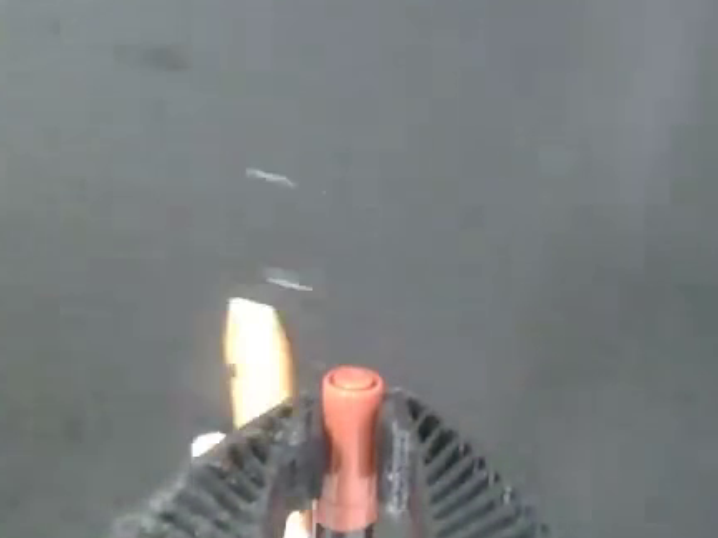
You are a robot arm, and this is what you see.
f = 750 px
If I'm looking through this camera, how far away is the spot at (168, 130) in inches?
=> 9.0
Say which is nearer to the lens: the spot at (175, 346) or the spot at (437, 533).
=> spot at (437, 533)
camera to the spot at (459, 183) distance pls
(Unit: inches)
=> 8.9
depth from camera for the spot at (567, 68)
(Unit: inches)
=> 8.9
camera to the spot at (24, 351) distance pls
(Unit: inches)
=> 8.9
